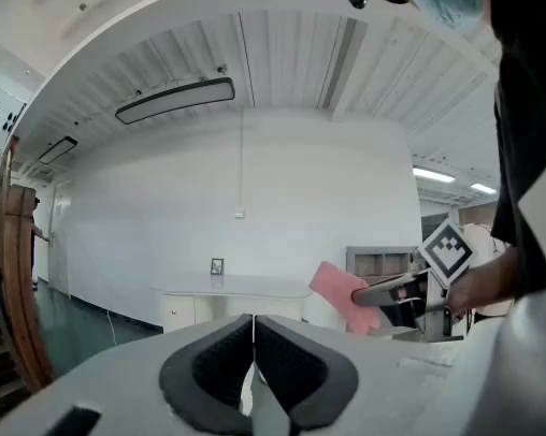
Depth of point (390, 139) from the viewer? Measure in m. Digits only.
1.73
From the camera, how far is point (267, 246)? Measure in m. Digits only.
1.46
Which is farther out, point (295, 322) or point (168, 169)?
point (168, 169)
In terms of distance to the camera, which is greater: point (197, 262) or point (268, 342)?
point (197, 262)
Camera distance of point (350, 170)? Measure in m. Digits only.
1.62
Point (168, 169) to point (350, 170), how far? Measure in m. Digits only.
1.98
